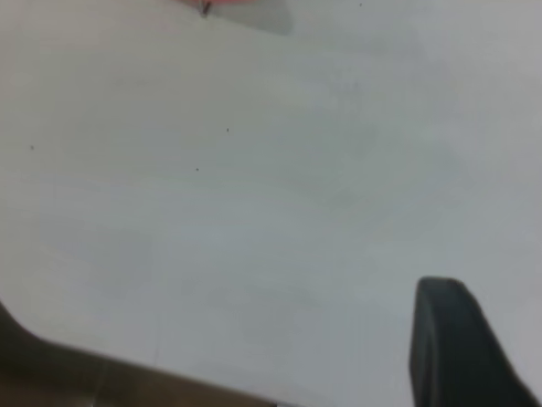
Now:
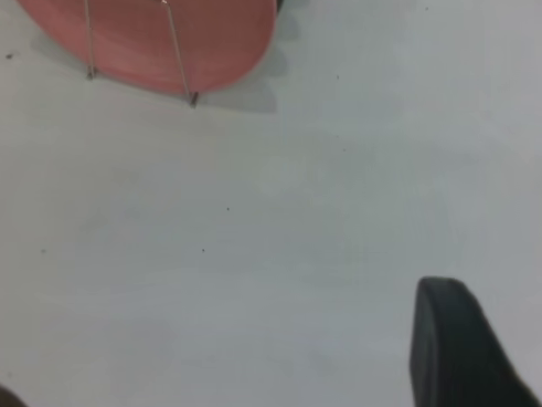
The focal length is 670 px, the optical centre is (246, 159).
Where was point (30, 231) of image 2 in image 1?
[17, 125]
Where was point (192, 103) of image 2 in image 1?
[203, 12]
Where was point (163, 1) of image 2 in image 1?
out of view
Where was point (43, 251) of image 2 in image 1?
[29, 148]
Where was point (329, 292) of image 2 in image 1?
[318, 231]
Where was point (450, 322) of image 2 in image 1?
on the gripper
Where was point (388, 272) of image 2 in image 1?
[381, 219]
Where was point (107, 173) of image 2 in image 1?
[105, 75]
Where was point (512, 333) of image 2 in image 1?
[498, 297]
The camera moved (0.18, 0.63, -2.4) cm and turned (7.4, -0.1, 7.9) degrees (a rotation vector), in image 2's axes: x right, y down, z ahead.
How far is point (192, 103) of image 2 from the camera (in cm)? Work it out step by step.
Same point in image 1: (203, 12)
Lens distortion: small
Without the rotation = (203, 12) rotated by (-7.4, 0.1, -7.9) degrees = (191, 107)
Disparity in y = 107 - 103 = 4 px, too small to triangulate
Estimated depth ≈ 52.2 cm
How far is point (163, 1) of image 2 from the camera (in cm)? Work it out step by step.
Same point in image 1: out of view, so can't triangulate
Estimated depth ≈ 46.7 cm
